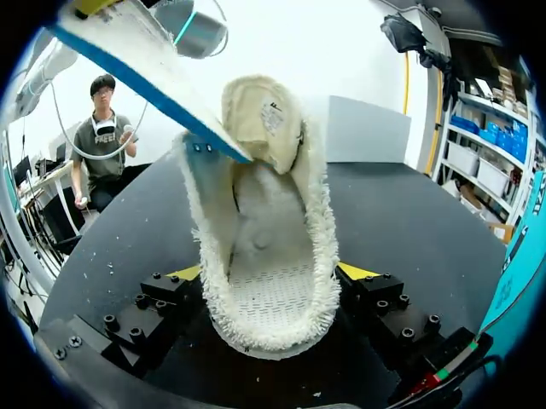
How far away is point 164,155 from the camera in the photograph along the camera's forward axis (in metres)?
0.426

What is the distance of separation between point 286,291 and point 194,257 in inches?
3.22

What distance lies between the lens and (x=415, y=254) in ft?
0.446

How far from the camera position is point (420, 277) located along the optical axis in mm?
111

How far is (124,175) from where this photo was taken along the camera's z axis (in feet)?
3.029

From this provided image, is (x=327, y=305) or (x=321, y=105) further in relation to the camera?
(x=321, y=105)

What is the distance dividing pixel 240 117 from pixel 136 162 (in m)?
1.778

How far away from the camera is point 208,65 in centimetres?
106.8

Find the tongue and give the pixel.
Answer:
(269, 118)

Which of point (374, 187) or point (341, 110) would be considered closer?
point (374, 187)

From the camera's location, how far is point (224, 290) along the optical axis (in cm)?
8.4

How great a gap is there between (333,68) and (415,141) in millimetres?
1300

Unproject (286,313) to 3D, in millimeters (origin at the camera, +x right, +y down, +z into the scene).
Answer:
(7, 64, 90)

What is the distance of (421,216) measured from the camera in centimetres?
19.2

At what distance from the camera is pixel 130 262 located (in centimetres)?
11.9

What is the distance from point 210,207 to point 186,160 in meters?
0.034

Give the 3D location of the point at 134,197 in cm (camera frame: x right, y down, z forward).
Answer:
(-22.3, -0.9, 22.3)

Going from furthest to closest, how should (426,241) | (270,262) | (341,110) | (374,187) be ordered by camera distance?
(341,110)
(374,187)
(426,241)
(270,262)

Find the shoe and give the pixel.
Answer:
(265, 221)
